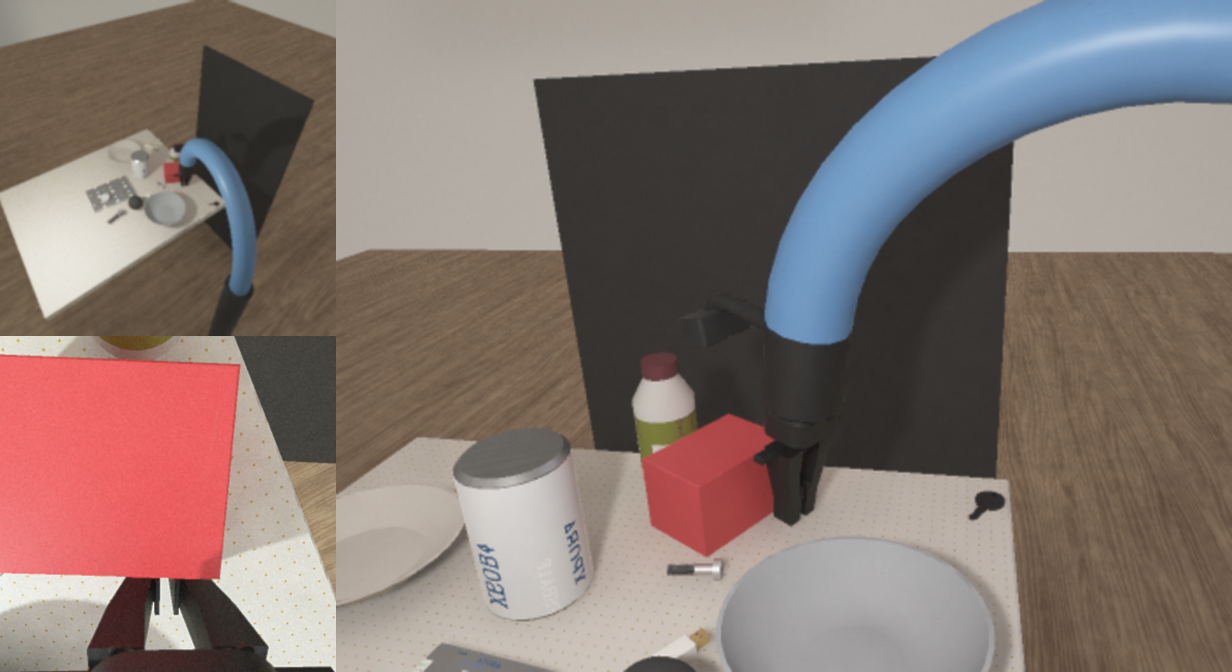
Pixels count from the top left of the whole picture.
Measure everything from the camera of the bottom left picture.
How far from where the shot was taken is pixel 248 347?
83.3 centimetres

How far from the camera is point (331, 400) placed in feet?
2.009

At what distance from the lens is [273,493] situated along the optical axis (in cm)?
14.7

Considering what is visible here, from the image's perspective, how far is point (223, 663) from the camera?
6.1 centimetres

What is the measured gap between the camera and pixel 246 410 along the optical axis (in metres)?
0.138

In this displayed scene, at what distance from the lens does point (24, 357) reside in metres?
0.071

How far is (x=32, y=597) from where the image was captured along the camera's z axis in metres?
0.149

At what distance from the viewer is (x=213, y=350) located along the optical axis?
131 millimetres

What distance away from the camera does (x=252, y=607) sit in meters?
0.159
